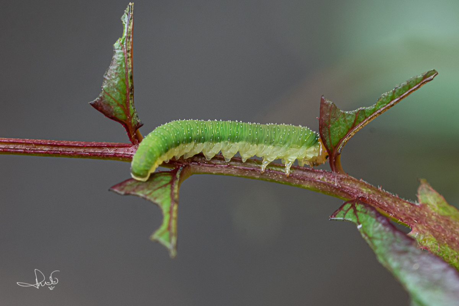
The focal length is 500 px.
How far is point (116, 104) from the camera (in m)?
0.048
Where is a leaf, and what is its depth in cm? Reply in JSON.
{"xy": [121, 83], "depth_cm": 4.7}
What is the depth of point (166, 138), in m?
0.049
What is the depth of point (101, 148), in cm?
4.9
